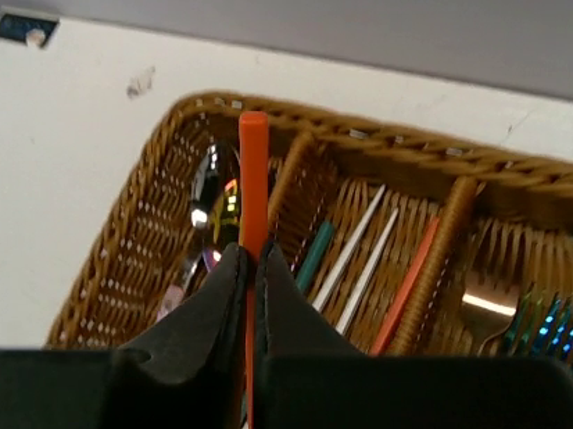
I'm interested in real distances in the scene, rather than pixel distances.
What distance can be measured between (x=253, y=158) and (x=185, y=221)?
9.71 inches

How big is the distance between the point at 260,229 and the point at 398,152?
0.504 feet

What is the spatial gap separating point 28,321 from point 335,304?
0.252m

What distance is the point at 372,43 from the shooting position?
0.337 m

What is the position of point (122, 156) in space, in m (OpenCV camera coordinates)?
(-0.132, -0.047, 0.434)

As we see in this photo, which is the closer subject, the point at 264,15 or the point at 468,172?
the point at 468,172

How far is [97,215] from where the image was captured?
423 millimetres

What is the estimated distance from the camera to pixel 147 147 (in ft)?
1.103

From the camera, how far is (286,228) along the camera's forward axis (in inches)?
11.60

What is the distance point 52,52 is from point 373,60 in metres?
0.340

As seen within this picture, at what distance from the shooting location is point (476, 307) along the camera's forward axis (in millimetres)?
268

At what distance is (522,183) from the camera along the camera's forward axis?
0.239 meters

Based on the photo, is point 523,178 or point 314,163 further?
point 314,163

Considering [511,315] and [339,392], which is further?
[511,315]

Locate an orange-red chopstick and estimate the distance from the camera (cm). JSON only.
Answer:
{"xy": [253, 153], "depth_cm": 12.3}

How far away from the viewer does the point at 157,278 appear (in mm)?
356

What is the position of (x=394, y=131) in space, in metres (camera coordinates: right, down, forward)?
(0.054, -0.041, 0.270)

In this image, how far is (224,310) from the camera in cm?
9.7
